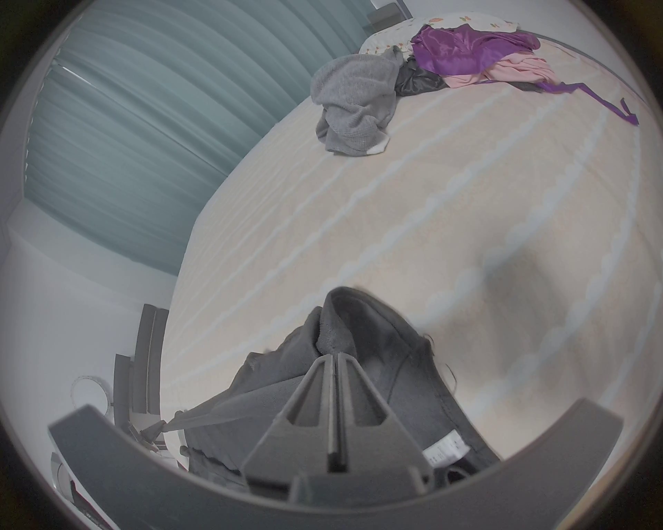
### Compute the depth of the spot at pixel (491, 259) in camera coordinates. No need to be exact.
~109 millimetres

### What's the camera depth reading for the spot at pixel (333, 159)? No need to be exact.
~284 millimetres

### Hey, which is nearer the camera, the spot at pixel (249, 235) or the spot at pixel (229, 167)?
the spot at pixel (249, 235)

### Any idea how far the spot at pixel (249, 235) is from the spot at pixel (491, 259)? No need to be exact.
~393 millimetres

### What distance is there between the spot at pixel (333, 159) and the spot at pixel (229, 167)? No need to be exact.
~1369 millimetres

### From this vantage point, how far off is the spot at pixel (274, 346)? No need to be exact.
~202 millimetres

### Find the depth of the spot at pixel (297, 200). No need to be exact.
~297 millimetres

